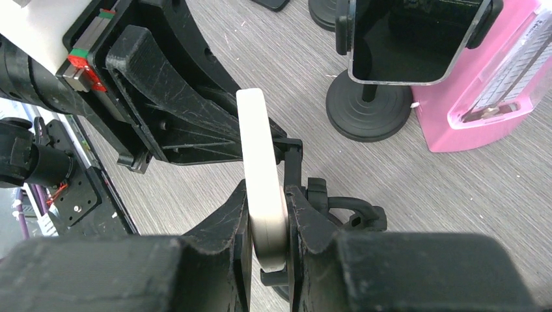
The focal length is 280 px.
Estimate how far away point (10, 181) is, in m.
0.381
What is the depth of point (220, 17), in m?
0.488
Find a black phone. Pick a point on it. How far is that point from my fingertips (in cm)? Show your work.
Where the fingertips would meet: at (271, 188), depth ≈ 14.9 cm
Black phone: at (411, 35), depth ≈ 18.6 cm
Forward = object depth - fingertip depth = 18.6 - 14.9 = 3.7 cm
Right of the fingertips ≈ 9.2 cm
Down from the fingertips ≈ -9.8 cm
Distance = sqrt(forward^2 + right^2 + down^2) = sqrt(3.7^2 + 9.2^2 + (-9.8)^2) = 13.9 cm
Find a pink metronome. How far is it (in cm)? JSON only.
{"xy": [476, 105], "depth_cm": 27.4}
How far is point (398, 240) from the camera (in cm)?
3.4
